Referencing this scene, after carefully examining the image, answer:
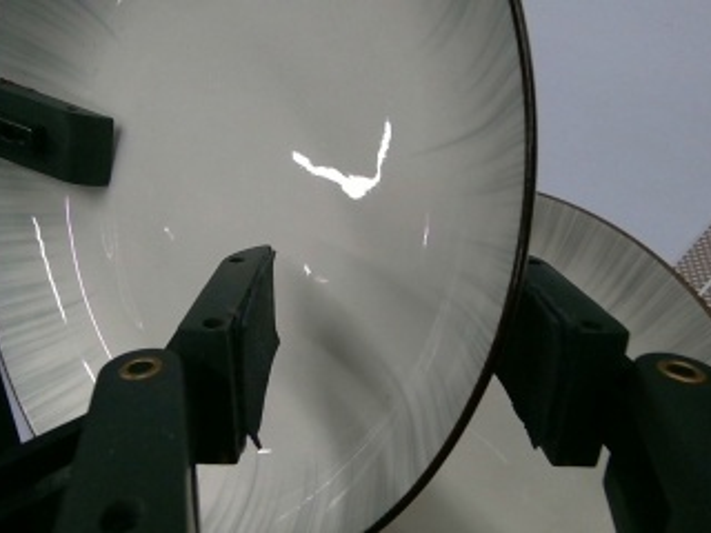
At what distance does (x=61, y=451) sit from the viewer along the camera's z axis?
0.062 meters

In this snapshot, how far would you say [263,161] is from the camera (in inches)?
5.19

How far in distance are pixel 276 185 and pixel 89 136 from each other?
0.066 meters

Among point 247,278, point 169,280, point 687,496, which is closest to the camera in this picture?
point 687,496

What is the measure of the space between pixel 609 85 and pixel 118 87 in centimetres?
24.3

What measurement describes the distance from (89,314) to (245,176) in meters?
0.077

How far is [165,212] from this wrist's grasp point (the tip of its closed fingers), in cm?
7.9

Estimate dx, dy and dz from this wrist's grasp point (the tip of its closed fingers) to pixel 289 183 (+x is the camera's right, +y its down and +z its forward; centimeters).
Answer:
(-2.2, -2.8, 1.4)

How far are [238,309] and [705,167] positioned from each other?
220mm

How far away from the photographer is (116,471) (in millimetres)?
47

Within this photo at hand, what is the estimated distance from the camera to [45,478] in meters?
0.060

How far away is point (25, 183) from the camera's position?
15.8 cm

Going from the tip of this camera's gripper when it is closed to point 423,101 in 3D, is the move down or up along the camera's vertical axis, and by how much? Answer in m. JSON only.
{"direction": "up", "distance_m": 0.039}

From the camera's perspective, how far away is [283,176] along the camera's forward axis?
128mm

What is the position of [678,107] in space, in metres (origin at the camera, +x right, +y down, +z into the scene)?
(0.156, -0.077, 0.238)

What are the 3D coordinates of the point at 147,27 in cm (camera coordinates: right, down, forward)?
(-6.3, -7.3, 14.4)

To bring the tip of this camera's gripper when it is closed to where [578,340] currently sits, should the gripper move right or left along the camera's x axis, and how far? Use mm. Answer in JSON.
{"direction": "right", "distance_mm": 27}

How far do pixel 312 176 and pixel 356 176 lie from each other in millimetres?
15

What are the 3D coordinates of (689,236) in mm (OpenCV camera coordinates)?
(128, -11, 189)

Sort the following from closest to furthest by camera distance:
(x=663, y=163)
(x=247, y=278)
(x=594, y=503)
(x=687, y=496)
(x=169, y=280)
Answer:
(x=687, y=496)
(x=247, y=278)
(x=594, y=503)
(x=169, y=280)
(x=663, y=163)

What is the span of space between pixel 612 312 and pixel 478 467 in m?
0.060

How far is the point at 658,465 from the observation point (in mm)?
58

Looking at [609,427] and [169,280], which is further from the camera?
[169,280]

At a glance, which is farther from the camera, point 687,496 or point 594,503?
point 594,503

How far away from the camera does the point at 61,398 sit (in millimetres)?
151

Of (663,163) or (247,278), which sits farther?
(663,163)

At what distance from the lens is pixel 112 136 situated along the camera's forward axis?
15.2 cm
